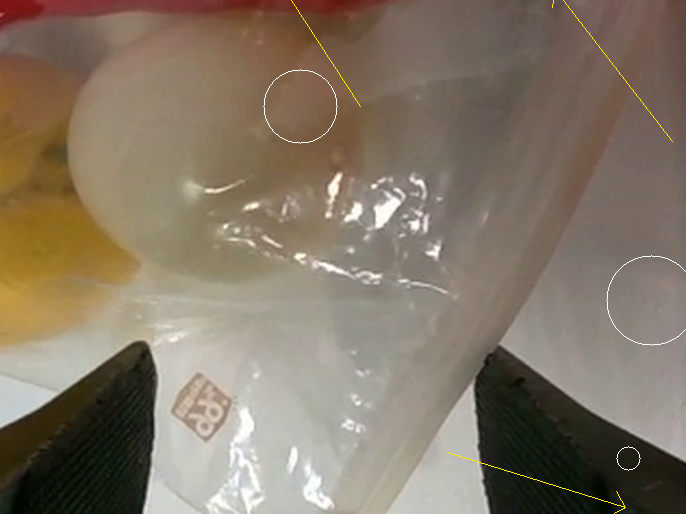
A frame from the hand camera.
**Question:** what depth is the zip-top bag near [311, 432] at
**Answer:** 8.1 inches

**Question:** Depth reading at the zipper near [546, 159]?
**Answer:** 6.3 inches

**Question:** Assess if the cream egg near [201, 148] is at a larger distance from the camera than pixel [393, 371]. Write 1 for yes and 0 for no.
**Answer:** 0

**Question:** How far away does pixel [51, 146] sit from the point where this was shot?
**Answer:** 6.9 inches

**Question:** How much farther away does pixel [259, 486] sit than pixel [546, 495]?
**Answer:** 4.4 inches

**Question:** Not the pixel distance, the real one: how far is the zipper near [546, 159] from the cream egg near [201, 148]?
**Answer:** 2.6 inches

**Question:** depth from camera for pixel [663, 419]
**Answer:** 7.0 inches

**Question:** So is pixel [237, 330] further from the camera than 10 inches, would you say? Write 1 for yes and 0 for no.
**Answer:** 0

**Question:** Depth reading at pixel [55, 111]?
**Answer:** 7.0 inches

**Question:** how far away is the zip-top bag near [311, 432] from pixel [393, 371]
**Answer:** 1.1 inches

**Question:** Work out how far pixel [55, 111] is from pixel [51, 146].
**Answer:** 0.3 inches

